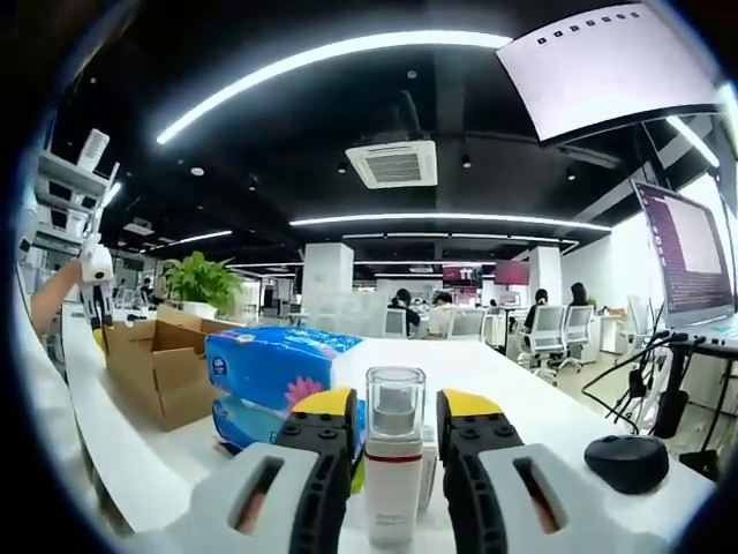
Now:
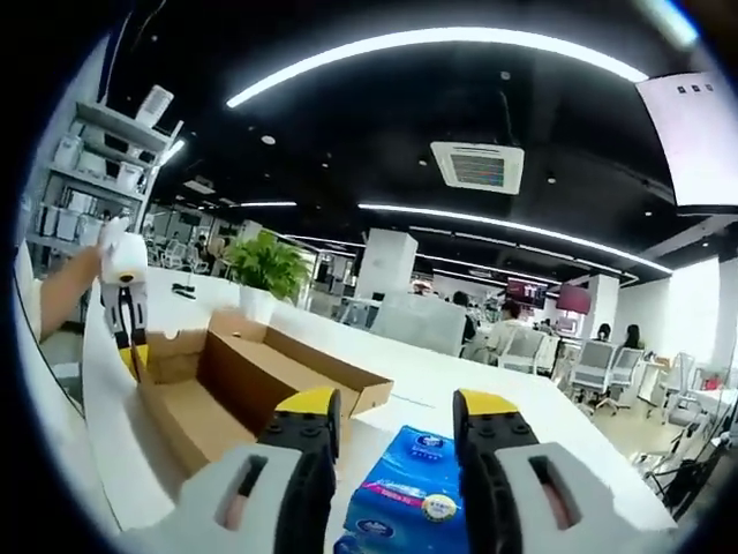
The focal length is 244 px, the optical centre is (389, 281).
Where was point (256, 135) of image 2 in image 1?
[186, 168]
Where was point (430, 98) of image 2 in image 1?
[341, 109]
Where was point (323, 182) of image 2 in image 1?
[254, 206]
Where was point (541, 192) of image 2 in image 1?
[461, 178]
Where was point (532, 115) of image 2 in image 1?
[439, 108]
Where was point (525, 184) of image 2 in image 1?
[442, 173]
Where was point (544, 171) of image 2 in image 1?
[459, 157]
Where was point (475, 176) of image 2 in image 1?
[393, 174]
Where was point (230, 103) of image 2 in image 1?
[159, 140]
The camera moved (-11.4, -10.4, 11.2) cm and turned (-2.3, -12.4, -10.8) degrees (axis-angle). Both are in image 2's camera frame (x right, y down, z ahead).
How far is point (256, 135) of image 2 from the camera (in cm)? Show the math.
Match in image 1: (186, 168)
Lens distortion: too large to triangulate
Estimated depth ≈ 268.3 cm
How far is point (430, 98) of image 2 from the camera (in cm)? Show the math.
Match in image 1: (341, 109)
Lens distortion: too large to triangulate
Estimated depth ≈ 178.7 cm
